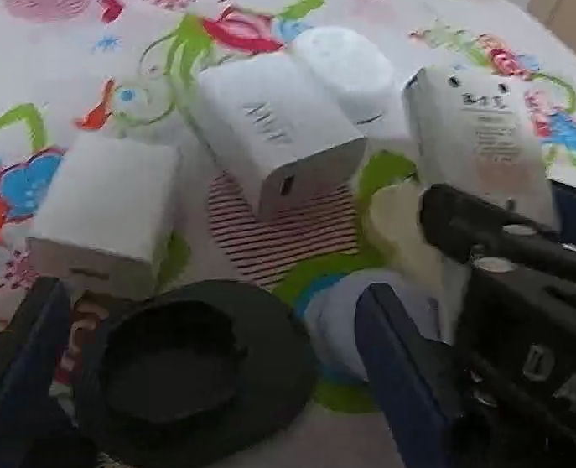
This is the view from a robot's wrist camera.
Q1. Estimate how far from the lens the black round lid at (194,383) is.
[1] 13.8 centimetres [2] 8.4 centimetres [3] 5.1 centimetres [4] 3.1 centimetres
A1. 1

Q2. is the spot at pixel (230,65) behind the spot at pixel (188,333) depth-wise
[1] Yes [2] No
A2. 1

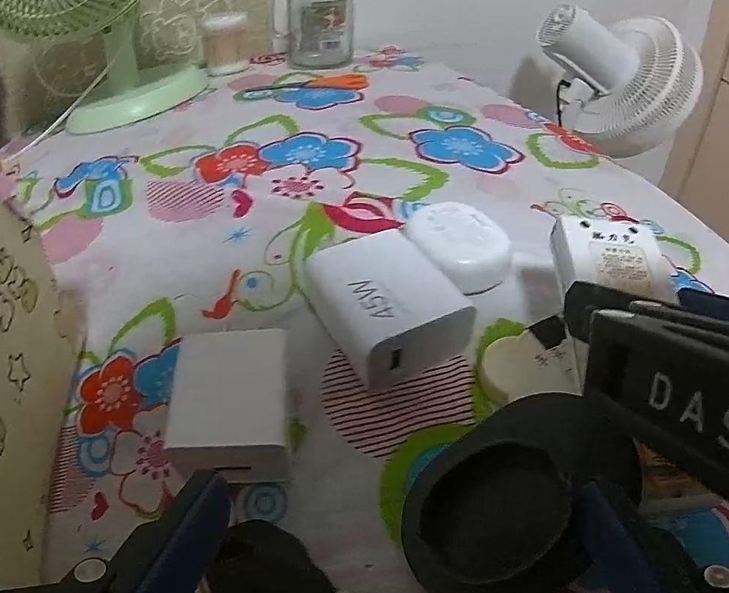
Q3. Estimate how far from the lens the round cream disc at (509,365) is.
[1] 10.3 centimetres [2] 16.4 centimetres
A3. 2

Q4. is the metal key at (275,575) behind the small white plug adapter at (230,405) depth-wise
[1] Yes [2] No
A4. 2

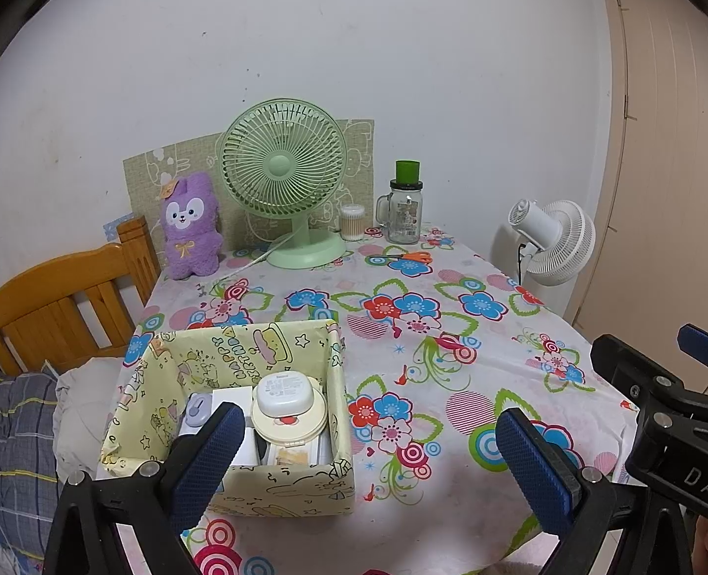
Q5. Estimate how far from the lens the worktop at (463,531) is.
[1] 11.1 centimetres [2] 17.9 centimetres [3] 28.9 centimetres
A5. 2

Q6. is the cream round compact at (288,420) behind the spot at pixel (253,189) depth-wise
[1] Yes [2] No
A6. 2

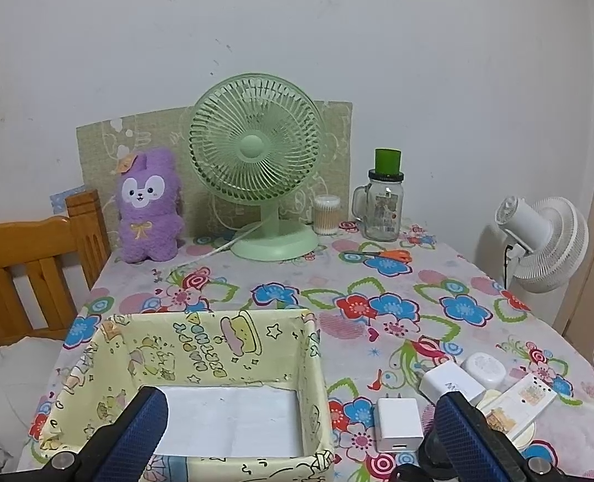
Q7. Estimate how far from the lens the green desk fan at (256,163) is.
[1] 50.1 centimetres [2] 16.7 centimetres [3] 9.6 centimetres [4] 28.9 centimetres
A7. 1

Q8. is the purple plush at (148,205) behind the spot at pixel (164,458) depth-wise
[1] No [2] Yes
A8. 2

